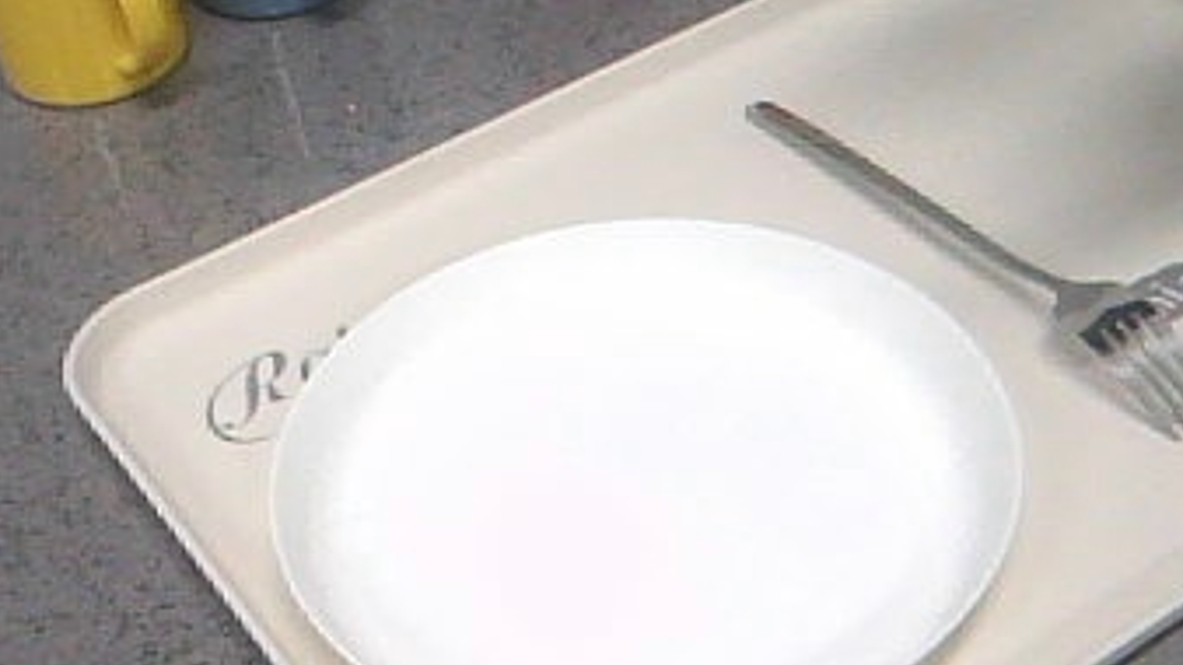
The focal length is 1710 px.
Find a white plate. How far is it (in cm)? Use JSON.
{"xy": [649, 488], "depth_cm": 43.4}
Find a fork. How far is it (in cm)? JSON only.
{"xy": [1125, 320], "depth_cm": 45.3}
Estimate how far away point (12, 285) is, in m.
0.529
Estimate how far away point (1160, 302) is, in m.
0.460
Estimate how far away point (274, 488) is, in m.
0.426
